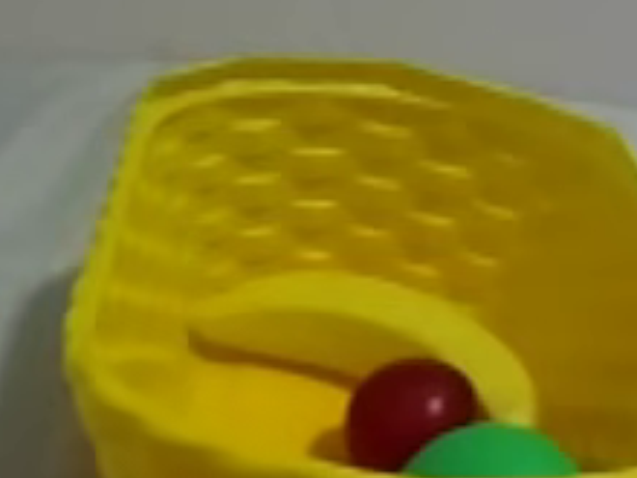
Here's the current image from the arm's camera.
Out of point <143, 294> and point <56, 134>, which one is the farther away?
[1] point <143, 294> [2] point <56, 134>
2
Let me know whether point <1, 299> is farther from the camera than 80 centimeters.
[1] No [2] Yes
1
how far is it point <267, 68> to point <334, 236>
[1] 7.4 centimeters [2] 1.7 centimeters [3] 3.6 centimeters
1
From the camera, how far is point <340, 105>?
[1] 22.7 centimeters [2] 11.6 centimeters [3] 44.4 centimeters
3
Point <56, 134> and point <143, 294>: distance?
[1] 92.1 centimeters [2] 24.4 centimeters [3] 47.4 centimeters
2
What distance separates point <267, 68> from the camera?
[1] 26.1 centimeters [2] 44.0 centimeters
2
